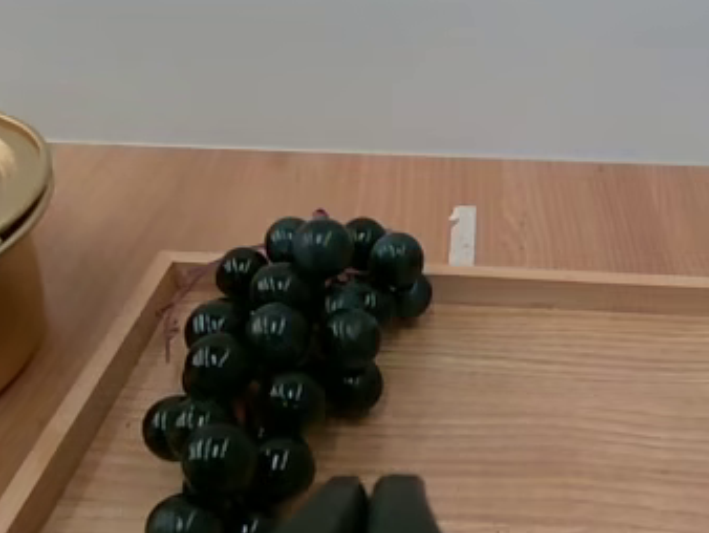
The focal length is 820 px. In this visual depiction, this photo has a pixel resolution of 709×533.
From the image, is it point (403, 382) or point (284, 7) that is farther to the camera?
point (284, 7)

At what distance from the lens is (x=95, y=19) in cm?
47.4

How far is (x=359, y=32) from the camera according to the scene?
17.81 inches

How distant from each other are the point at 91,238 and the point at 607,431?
275 millimetres

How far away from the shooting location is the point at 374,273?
1.023ft

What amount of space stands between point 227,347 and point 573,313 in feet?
0.502

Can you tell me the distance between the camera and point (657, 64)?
0.433 m

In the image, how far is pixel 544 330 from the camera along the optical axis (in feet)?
1.085

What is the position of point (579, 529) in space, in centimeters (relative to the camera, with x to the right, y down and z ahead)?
(7.1, 8.4, 24.8)

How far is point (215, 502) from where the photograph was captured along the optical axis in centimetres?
23.0

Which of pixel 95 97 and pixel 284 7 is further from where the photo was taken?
pixel 95 97

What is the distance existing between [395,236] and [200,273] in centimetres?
9.4

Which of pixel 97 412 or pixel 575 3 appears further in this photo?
pixel 575 3

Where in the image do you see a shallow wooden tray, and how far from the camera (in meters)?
(630, 410), 0.290 meters

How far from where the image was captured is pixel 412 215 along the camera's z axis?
0.432m

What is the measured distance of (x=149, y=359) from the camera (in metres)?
0.331

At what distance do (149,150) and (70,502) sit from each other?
0.920 ft

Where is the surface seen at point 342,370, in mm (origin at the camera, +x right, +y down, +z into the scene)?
(-3, 35, 275)
